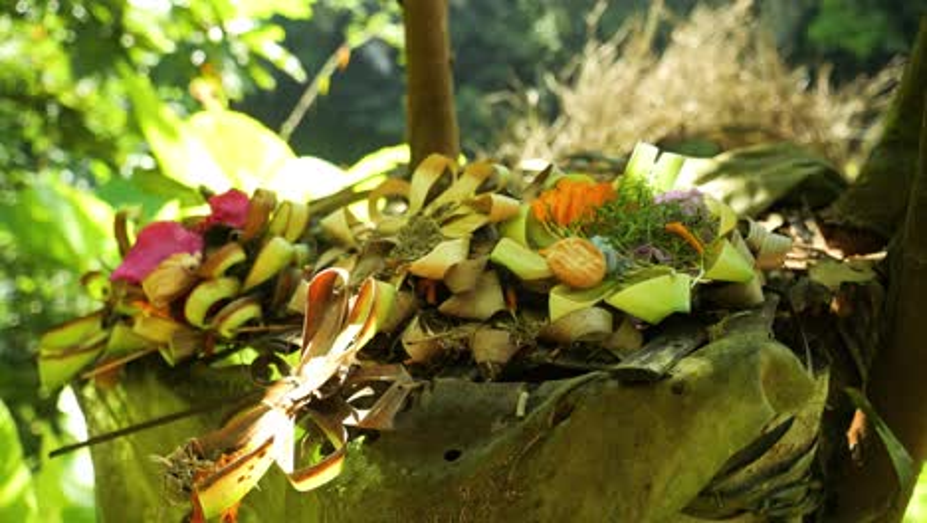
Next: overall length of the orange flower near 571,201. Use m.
0.04
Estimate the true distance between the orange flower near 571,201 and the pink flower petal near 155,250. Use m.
0.26
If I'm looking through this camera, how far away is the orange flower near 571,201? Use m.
0.76
